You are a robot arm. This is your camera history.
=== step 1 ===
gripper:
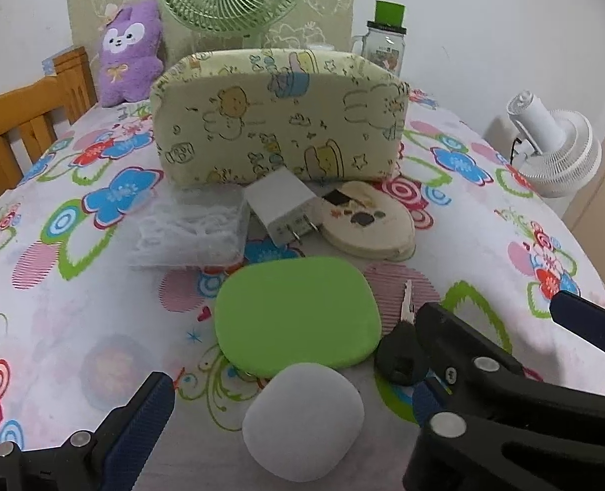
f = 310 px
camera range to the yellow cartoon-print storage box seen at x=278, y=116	0.216 metres.
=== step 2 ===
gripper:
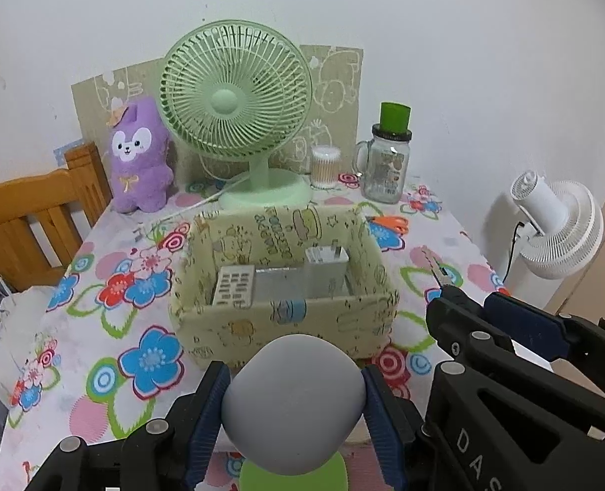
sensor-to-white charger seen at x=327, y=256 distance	0.348 metres.
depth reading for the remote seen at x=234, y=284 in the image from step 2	0.358 metres.
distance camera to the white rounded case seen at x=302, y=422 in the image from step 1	0.115 metres.
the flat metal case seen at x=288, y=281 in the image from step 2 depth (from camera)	0.393 metres.
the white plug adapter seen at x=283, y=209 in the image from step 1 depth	0.199 metres.
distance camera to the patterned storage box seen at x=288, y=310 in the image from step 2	0.240 metres.
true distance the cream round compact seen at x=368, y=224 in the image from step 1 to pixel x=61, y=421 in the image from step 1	0.243 metres.
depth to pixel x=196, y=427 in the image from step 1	0.124 metres.
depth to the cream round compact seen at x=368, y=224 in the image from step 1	0.223 metres.
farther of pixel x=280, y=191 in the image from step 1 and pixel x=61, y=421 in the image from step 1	Pixel x=280, y=191 in the image from step 1.
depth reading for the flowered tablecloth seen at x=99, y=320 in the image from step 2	0.343 metres.
